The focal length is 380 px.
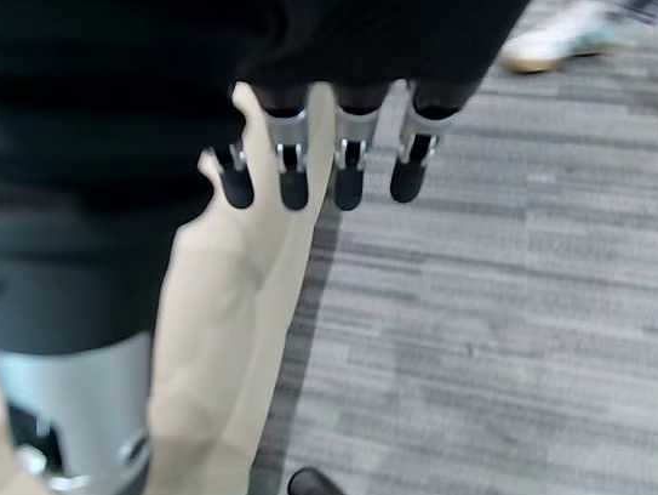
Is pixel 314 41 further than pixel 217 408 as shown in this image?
No

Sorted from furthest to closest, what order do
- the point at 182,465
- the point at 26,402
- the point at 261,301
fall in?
the point at 261,301, the point at 182,465, the point at 26,402

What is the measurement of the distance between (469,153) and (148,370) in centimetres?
86.3

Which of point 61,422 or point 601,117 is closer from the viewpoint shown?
point 61,422

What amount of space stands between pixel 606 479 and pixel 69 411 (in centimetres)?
73.1

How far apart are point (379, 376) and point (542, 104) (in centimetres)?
69.1

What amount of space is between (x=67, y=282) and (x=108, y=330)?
1.0cm

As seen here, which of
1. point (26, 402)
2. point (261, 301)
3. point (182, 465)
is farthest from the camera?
point (261, 301)

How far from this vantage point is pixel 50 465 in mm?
63

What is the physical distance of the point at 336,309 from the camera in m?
0.711

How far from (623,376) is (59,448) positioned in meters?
0.764

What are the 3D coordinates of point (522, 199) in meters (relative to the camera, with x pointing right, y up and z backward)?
(0.380, 0.093, -0.764)

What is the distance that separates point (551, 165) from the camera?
791 millimetres

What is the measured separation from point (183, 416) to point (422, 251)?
51.5 cm

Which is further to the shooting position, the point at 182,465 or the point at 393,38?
the point at 182,465

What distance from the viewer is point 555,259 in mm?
700

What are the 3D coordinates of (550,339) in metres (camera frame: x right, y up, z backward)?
(0.371, -0.154, -0.639)

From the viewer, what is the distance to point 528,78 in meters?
0.911

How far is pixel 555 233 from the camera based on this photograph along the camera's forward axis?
0.722 m

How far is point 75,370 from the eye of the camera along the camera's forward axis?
6.0 cm

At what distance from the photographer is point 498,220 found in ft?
2.461

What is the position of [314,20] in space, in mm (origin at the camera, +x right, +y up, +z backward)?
(-2, 36, -63)

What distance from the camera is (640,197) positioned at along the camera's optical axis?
734 millimetres
